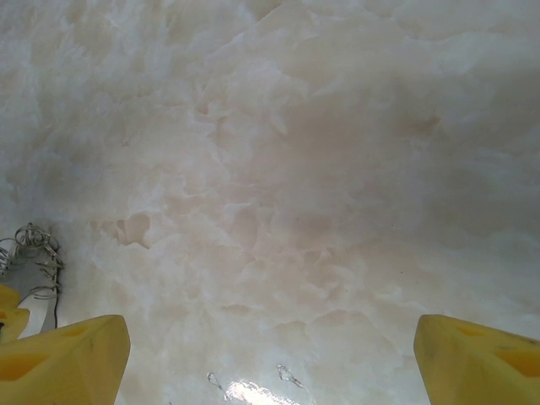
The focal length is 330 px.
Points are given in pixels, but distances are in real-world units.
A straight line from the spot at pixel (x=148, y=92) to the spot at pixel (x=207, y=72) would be 6.4cm long.
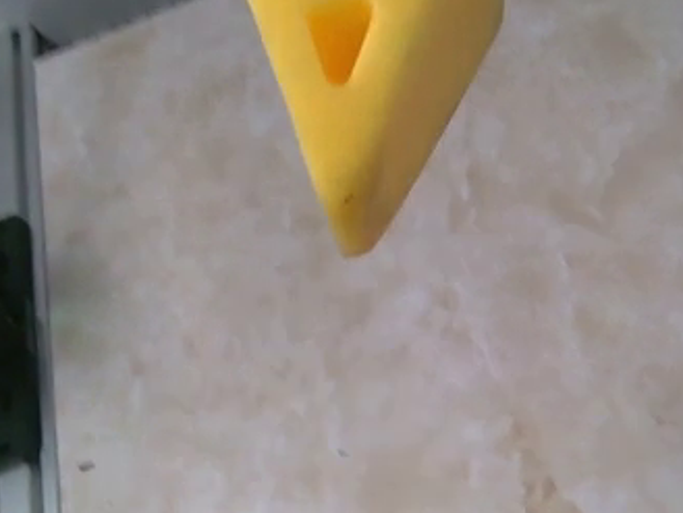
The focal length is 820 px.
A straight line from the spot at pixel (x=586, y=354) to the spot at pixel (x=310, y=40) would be 41.5cm long.
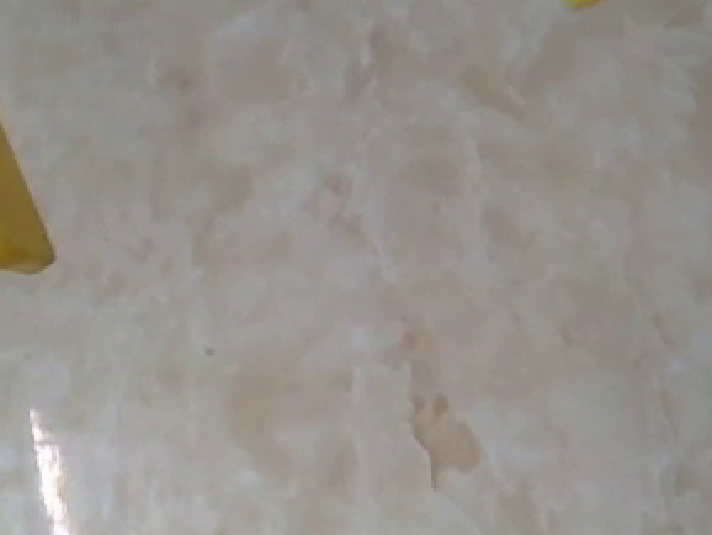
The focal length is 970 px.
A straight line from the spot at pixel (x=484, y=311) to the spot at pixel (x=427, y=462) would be 8.0cm long.
